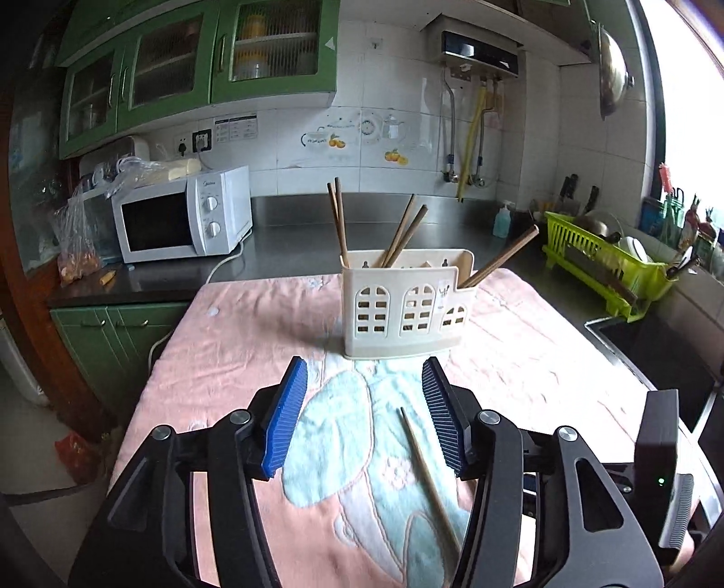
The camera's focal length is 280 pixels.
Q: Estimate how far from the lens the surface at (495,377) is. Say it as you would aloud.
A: three hundred sixty-four millimetres
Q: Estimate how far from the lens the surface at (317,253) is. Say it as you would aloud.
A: seven hundred ninety-nine millimetres
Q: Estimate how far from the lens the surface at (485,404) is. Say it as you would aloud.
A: three hundred twenty-two millimetres
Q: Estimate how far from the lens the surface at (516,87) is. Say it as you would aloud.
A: eight hundred thirty-four millimetres
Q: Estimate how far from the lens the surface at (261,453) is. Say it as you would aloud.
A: sixty-seven millimetres
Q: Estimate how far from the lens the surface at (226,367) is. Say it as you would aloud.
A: three hundred sixty-one millimetres
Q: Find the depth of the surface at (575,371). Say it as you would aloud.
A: three hundred fifty-nine millimetres
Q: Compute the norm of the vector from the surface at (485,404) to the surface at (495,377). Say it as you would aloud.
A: fifty-seven millimetres
